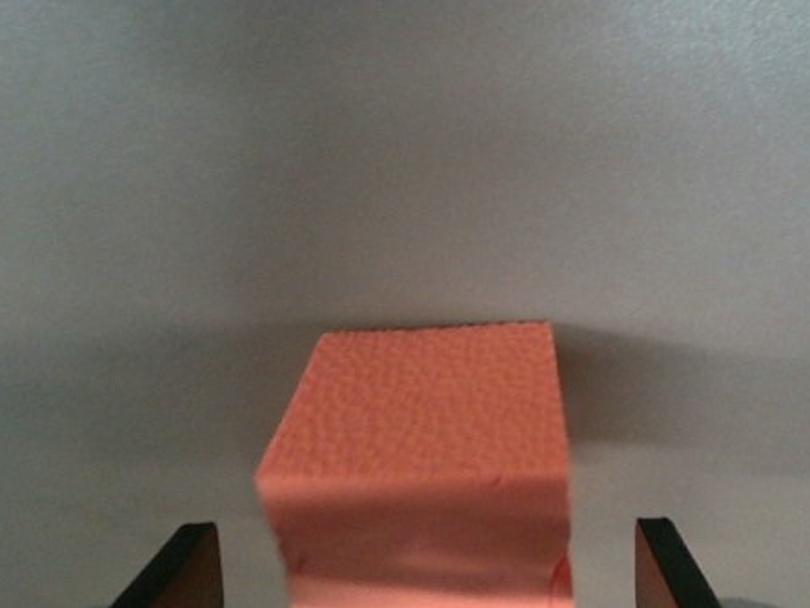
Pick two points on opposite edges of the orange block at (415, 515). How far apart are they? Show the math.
True size ≈ 5.7 cm
Edges: (269, 521), (568, 509)
Size in pixels = √((568 − 269)² + (521 − 509)²) = 299 px
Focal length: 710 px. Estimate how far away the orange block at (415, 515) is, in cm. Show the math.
Depth = focal length × true size / size in pixels = 710 × 5.7 / 299 = 13.5 cm
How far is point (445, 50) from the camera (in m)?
0.15
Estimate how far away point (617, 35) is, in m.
0.15
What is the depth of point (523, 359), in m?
0.16
